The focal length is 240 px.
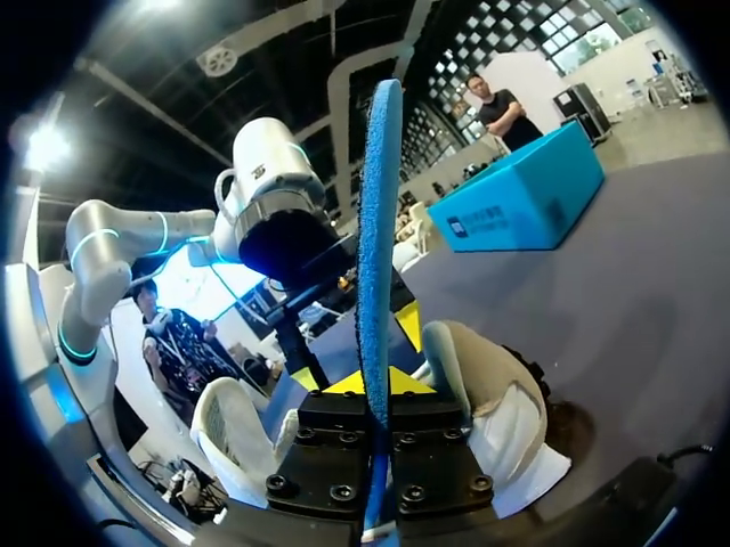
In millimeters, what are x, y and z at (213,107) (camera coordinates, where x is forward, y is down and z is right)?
(2968, -3468, -3356)

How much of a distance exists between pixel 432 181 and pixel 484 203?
22.921 feet

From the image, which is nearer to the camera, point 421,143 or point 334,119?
point 334,119

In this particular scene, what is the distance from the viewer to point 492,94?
4.900 ft

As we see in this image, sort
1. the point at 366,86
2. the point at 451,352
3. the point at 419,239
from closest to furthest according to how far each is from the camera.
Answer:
1. the point at 451,352
2. the point at 419,239
3. the point at 366,86

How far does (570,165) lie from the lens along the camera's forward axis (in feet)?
0.95

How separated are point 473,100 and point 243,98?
5467 millimetres

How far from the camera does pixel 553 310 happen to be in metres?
0.21

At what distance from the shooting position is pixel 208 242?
1.650ft

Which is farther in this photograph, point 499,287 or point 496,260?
point 496,260

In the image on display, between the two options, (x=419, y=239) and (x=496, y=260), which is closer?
(x=496, y=260)

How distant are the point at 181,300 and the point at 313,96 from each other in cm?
549.8

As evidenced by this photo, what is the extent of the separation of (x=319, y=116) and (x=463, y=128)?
13.177 feet

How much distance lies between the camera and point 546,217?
28.4 cm

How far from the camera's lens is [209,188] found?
464.1 cm

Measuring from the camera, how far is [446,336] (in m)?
0.10

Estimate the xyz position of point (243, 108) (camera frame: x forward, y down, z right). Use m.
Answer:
(3.520, -3.672, -2.942)

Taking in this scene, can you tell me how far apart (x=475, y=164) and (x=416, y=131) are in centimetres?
220.4

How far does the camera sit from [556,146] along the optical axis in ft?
0.92

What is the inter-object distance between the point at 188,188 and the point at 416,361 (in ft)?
21.29

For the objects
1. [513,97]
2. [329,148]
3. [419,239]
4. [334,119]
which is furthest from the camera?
[329,148]

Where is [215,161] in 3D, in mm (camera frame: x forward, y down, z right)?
(4142, -2807, -3912)

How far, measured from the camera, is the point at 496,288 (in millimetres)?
330
